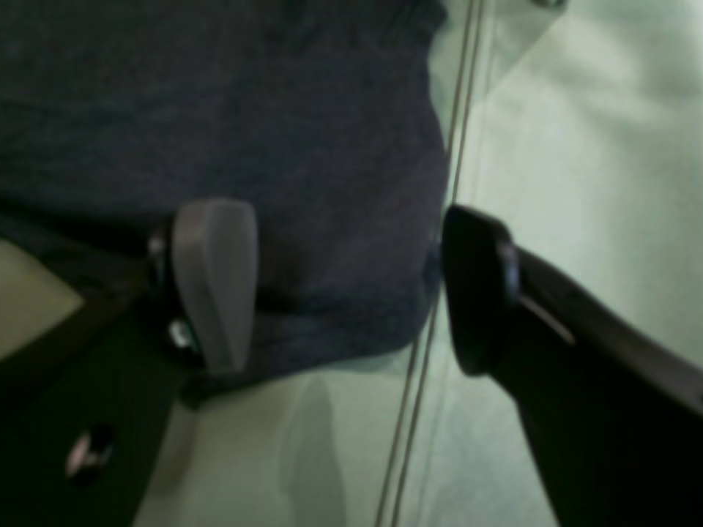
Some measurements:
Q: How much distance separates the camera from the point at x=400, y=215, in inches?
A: roughly 8.2 in
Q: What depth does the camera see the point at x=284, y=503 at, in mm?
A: roughly 174 mm
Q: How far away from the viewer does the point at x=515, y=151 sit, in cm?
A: roughly 23.0 cm
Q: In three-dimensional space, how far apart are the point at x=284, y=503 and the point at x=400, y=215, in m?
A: roughly 0.144 m
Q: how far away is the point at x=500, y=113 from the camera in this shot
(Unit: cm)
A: roughly 23.6 cm
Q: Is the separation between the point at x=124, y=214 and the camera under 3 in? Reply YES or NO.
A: NO
